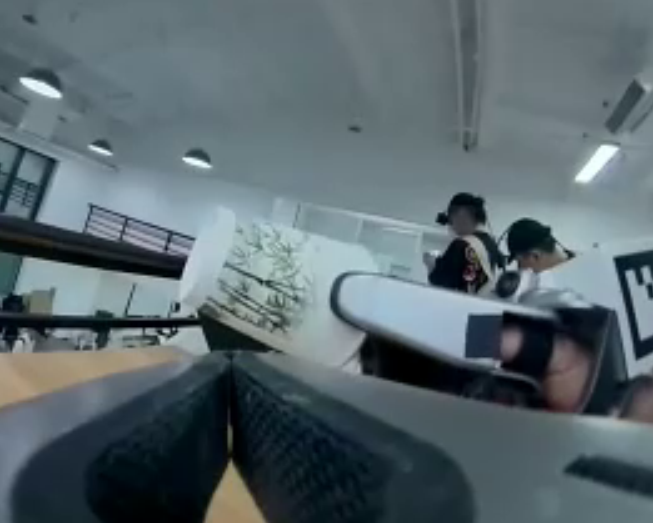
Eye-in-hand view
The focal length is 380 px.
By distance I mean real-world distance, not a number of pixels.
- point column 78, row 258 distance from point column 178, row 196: 5.62 meters
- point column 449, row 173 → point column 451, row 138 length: 0.53 meters
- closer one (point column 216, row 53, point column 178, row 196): point column 216, row 53
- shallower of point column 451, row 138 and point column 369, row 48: point column 369, row 48
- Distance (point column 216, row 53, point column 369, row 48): 1.96 meters
